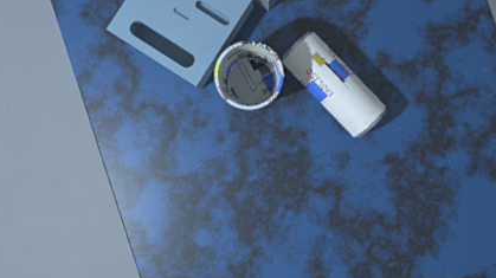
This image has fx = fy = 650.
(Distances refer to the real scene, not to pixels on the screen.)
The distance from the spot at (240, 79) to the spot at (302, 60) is 9 cm.
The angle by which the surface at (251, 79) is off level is 0°.
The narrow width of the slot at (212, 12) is 1 cm.
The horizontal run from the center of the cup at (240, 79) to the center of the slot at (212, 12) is 9 cm.
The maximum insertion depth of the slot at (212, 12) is 1 cm.
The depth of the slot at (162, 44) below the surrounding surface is 3 cm.
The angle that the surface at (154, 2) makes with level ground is 0°.
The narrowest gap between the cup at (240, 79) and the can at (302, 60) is 1 cm.
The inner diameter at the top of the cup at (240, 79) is 7 cm.
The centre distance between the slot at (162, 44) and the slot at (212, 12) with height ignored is 7 cm.
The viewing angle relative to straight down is 2°.
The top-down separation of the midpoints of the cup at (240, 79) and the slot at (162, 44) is 11 cm.
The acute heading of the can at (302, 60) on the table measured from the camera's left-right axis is 46°.
